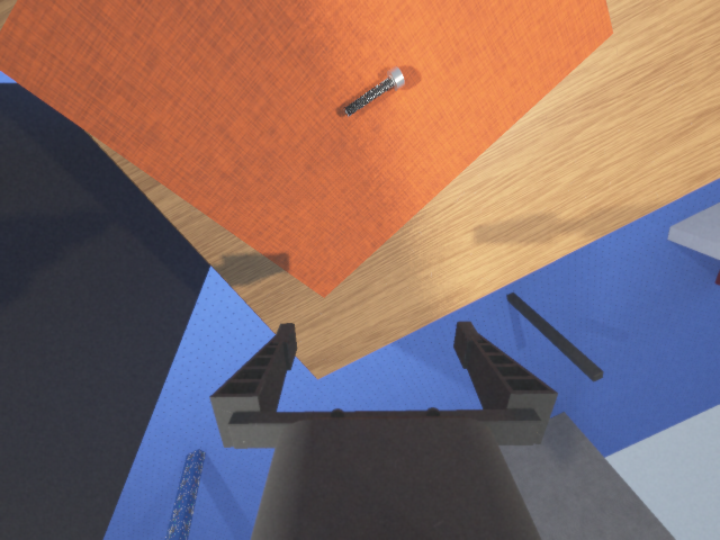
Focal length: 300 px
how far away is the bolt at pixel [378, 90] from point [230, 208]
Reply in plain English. About 15.5 cm.
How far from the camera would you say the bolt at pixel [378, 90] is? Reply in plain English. Approximately 22.5 cm.
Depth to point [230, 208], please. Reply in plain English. That's 25.6 cm.
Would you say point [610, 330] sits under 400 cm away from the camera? yes
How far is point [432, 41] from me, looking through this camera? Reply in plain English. Close to 22.6 cm.
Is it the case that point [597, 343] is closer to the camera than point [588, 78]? no
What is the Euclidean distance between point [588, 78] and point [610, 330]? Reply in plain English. Roughly 235.7 cm in a straight line.
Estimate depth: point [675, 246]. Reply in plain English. Point [675, 246] sits about 170.0 cm away.
